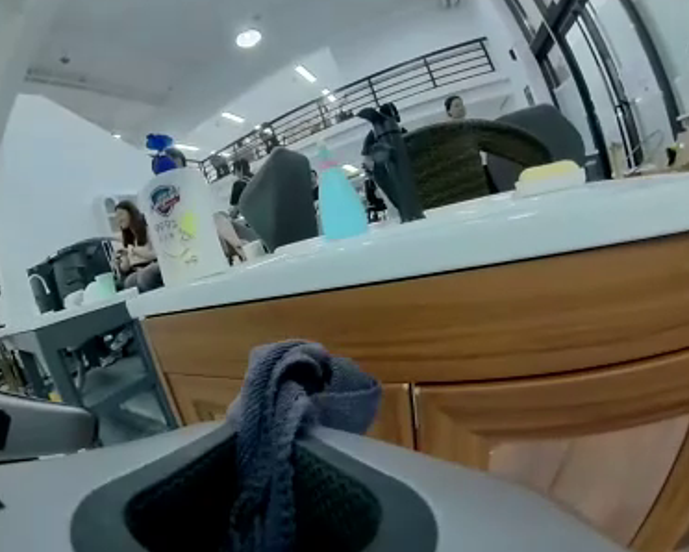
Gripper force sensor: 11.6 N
How far is it from the point at 119,175 over to the point at 375,321 (millimeters)? A rough figure will do.

Approx. 4650 mm

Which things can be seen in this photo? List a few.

Grey cloth, blue bottle, white container, yellow sponge-like block, chairs, people

I want to know how far the point at 228,547 is from the cloth at 284,414. In millimeters, please. A rough figure will do.

Approx. 58 mm

How far off is the cloth at 284,414 from whoever took this picture (millimeters)? A rough figure will do.

Approx. 88 mm

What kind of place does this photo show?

A large indoor room with an upper railing

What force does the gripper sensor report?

The gripper sensor reports a force of 11.6 N.

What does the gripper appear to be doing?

Holding a cloth, perhaps to wipe the counter

camera distance: the point at 149,299 less than the point at 312,321?

No

